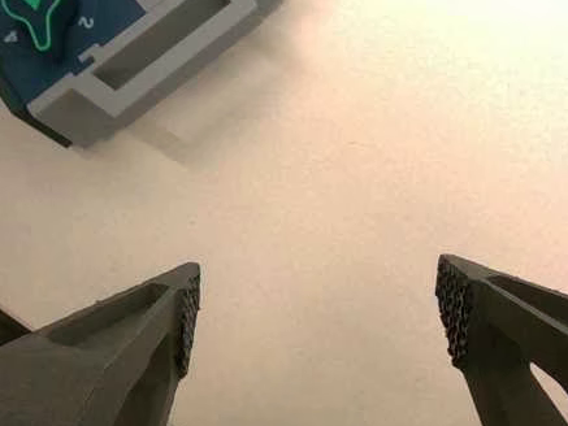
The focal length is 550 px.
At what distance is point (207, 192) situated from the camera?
420 mm

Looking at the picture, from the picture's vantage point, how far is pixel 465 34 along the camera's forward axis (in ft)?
1.369

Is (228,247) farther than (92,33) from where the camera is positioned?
Yes

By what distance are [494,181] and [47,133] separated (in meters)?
0.322

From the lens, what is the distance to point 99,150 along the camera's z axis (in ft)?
1.437

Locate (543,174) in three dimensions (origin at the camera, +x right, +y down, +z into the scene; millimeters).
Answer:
(185, -28, 391)

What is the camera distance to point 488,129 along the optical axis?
402 millimetres

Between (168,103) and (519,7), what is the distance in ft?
0.932

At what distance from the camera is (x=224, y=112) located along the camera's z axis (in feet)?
1.414

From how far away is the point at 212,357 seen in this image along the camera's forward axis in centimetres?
39.8

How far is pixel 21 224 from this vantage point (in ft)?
1.424

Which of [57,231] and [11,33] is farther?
[57,231]

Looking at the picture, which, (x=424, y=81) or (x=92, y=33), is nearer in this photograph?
(x=92, y=33)

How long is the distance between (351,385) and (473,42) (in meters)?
0.269

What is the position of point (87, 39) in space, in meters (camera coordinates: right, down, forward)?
(-0.129, -0.114, 0.357)

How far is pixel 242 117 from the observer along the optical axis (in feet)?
1.405

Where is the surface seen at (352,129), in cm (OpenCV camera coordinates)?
(5.2, -6.4, 41.5)

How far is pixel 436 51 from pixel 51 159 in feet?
1.034

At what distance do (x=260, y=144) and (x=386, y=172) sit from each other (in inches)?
3.84

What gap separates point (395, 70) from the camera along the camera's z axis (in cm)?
41.9

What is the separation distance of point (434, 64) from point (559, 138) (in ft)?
0.345
